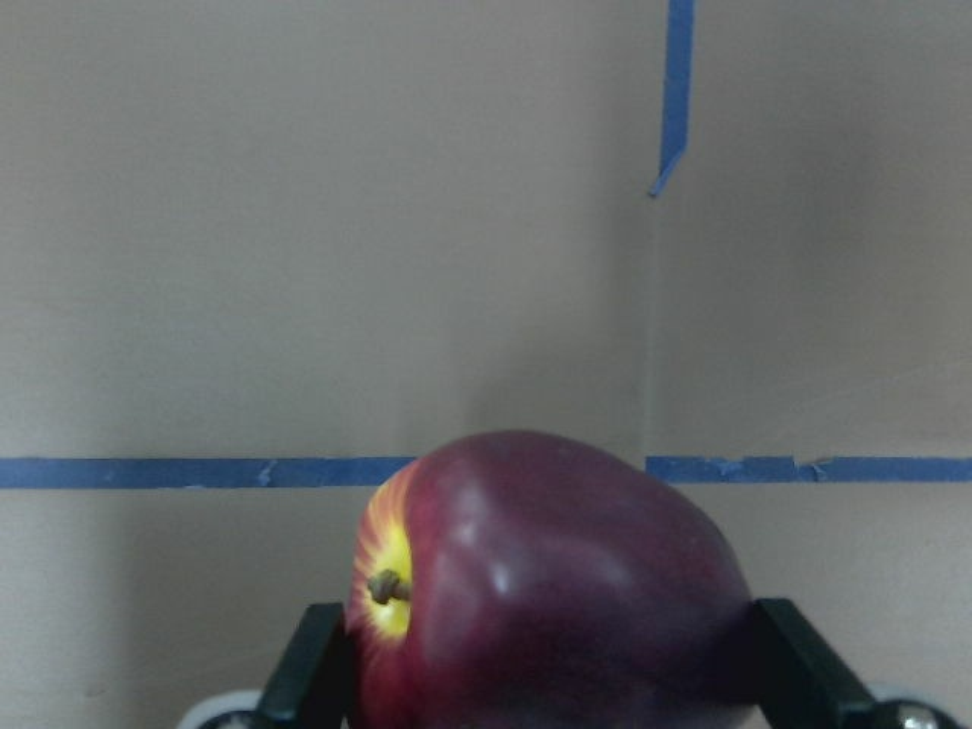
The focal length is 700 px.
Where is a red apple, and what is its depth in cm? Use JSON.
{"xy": [541, 585], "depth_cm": 13.9}
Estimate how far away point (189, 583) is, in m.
0.23
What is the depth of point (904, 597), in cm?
27.6
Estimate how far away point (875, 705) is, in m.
0.11
